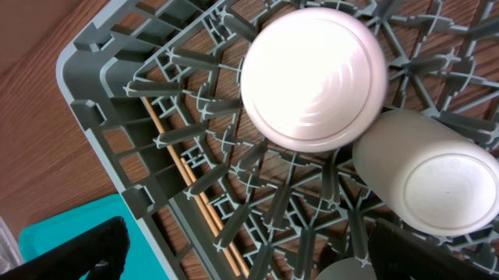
Of the white cup at (436, 175) and the small pink bowl at (312, 78), the one with the larger depth is the small pink bowl.
Comparing the spot at pixel (385, 11) with the spot at pixel (14, 53), the object at greater depth is the spot at pixel (14, 53).
Of the pair the spot at pixel (420, 12) and the spot at pixel (172, 176), the one farther out is the spot at pixel (172, 176).
